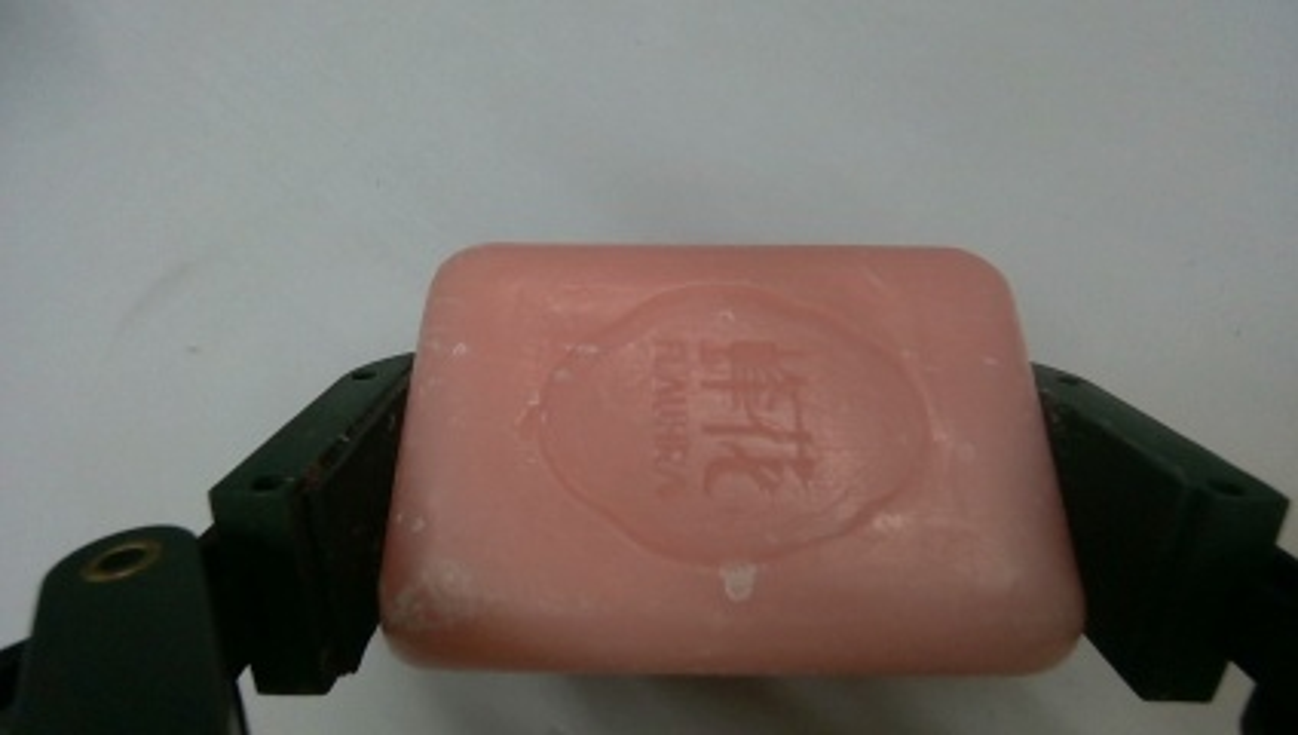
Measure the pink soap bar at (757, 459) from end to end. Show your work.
Physical size: about 7.3 cm
Edge pixels: (402, 459), (1048, 459)
Size in the image = 1048 - 402 = 646 px
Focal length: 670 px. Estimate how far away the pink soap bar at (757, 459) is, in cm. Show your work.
Distance = focal length * physical size / size in the image = 670 * 7.3 / 646 = 7.6 cm
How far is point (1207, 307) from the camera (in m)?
0.13
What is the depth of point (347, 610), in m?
0.07
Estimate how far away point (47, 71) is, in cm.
17.5
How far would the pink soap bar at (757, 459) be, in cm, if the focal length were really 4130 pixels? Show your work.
Distance = focal length * physical size / size in the image = 4130 * 7.3 / 646 = 46.7 cm
